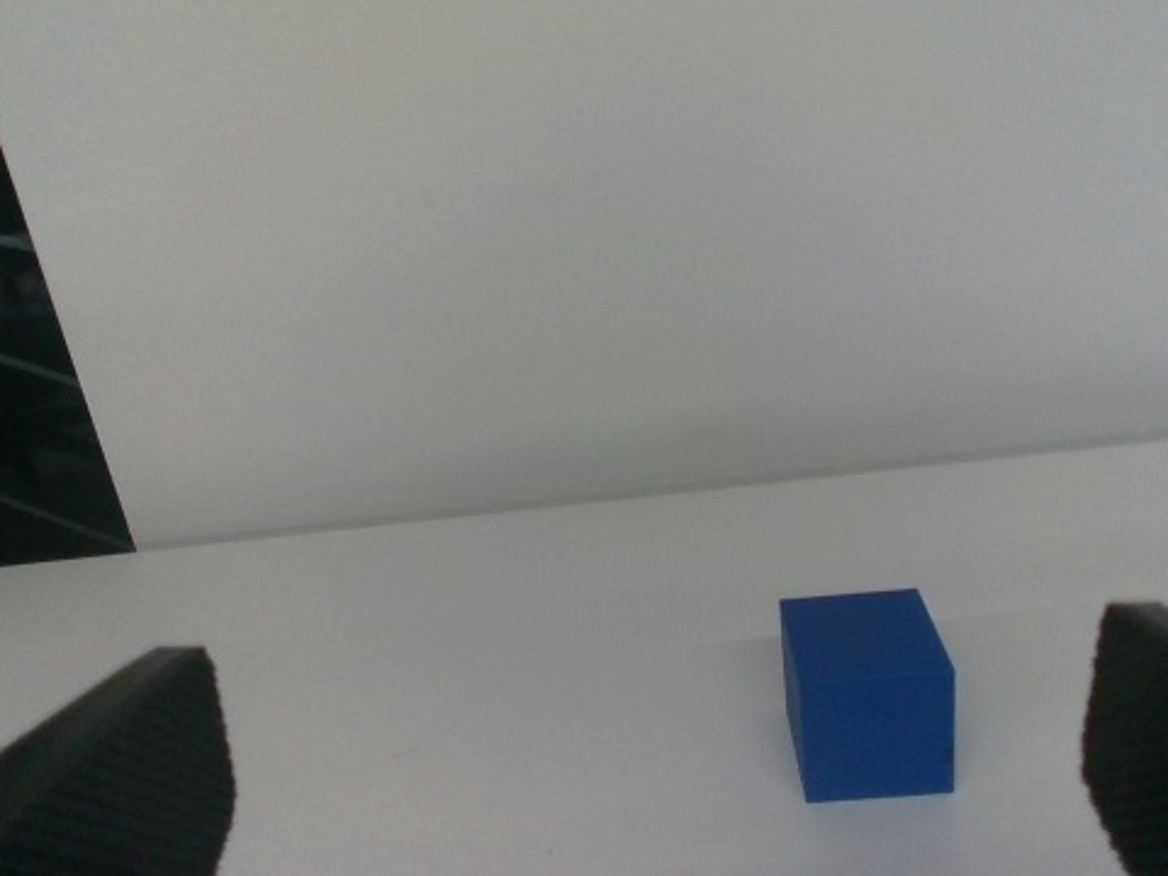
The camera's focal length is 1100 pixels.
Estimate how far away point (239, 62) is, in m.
0.546
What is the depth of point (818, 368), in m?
0.623
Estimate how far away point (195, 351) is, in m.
0.608
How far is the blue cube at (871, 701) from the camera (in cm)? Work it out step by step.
Physical size ≈ 6.7 cm
Opposite edges: (863, 594), (879, 796)
Apparent size = √((879 − 863)² + (796 − 594)²) = 203 px
Depth = focal length × physical size ÷ apparent size = 1100 × 6.7 ÷ 203 = 36.3 cm
